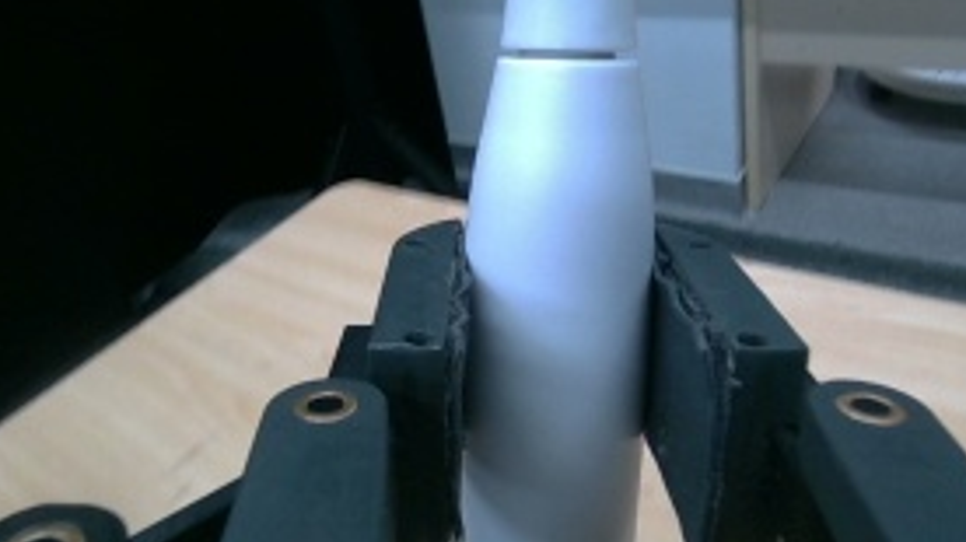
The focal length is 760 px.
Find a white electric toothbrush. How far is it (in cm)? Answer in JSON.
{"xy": [561, 222], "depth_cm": 8.8}
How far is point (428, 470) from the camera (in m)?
0.08
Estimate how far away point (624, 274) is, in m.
0.09
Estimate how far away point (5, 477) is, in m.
0.44
